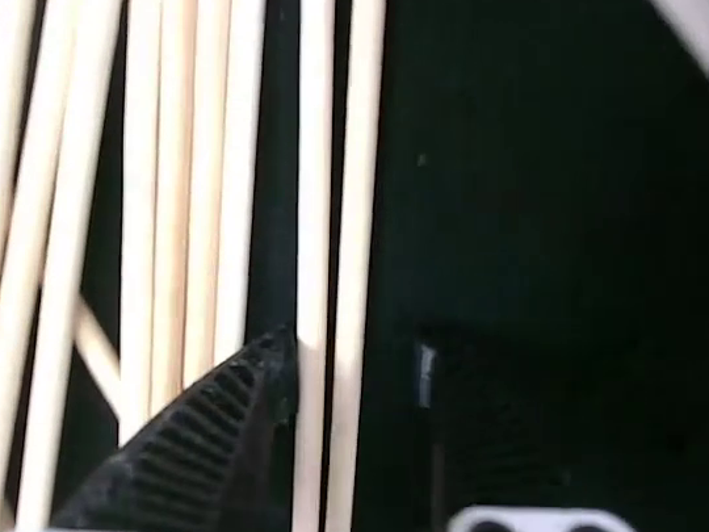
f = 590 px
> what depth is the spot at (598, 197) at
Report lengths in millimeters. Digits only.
127
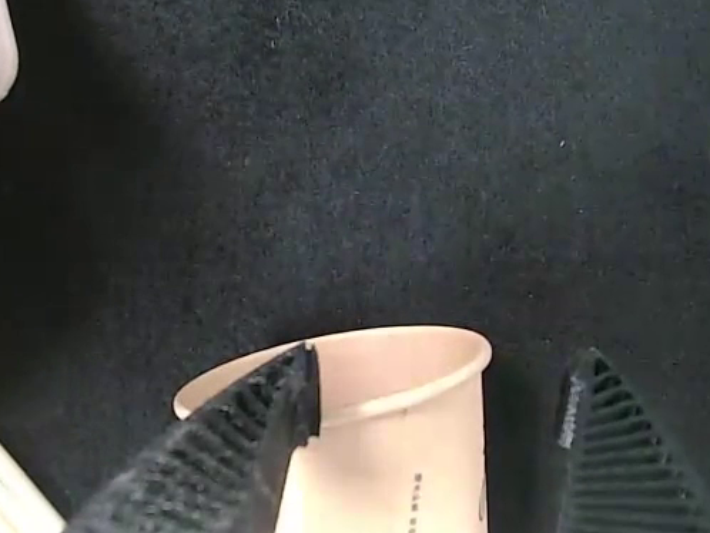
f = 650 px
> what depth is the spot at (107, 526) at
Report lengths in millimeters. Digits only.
85
